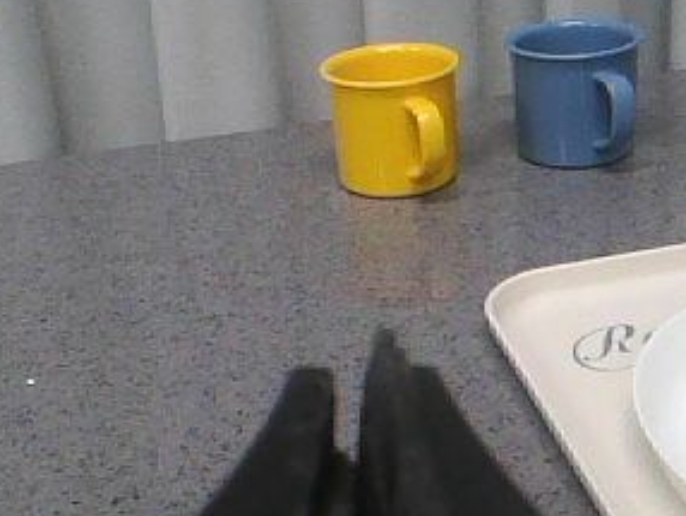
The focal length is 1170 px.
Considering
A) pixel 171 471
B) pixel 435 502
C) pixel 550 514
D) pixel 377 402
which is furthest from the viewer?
pixel 171 471

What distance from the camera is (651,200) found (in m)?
0.609

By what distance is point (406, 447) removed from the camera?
0.100m

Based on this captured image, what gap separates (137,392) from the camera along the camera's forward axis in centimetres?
48.3

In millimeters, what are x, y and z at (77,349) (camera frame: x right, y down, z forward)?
(-116, 40, 522)

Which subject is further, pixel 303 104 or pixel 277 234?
pixel 303 104

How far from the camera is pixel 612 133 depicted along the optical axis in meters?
0.635

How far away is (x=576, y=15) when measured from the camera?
771mm

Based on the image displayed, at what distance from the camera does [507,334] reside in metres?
0.487

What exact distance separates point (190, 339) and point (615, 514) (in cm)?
21.9

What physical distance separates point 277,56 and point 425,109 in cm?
18.8

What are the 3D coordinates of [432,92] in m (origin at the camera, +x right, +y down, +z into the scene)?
(0.048, -0.087, 0.616)

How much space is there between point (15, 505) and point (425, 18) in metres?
0.452

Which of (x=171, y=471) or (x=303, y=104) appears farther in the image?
(x=303, y=104)

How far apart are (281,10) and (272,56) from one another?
31mm

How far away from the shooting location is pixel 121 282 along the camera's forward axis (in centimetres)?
58.3

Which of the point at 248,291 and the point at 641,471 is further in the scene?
the point at 248,291

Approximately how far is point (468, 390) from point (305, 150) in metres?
0.305

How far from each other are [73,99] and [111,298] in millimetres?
242

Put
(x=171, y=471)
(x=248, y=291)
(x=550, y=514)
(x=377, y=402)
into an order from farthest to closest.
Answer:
1. (x=248, y=291)
2. (x=171, y=471)
3. (x=550, y=514)
4. (x=377, y=402)

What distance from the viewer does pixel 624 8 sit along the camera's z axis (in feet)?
2.585

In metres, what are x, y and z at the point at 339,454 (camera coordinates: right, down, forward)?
(0.000, 0.018, 0.112)

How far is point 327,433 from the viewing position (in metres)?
0.108
